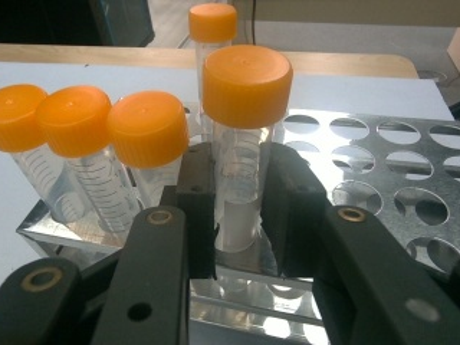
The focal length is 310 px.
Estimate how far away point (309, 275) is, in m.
0.083
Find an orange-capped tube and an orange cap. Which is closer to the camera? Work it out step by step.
Orange-capped tube: pixel (247, 74), depth ≈ 5.9 cm
Orange cap: pixel (147, 118), depth ≈ 8.2 cm
Comparison: 5.9 < 8.2
Closer to the camera: orange-capped tube
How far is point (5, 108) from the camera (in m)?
0.091
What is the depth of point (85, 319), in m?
0.060
